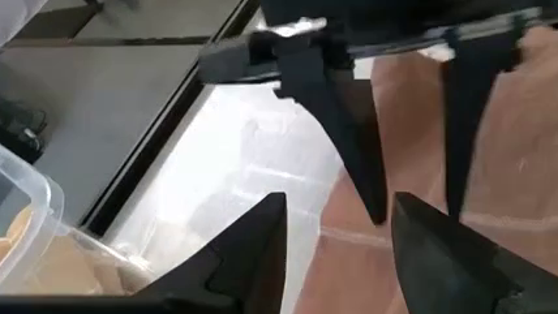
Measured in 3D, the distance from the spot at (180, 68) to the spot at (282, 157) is 2.18 metres.
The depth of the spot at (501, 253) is 0.07 metres.
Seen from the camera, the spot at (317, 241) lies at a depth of 0.29 metres.
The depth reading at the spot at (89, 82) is 2.89 metres.
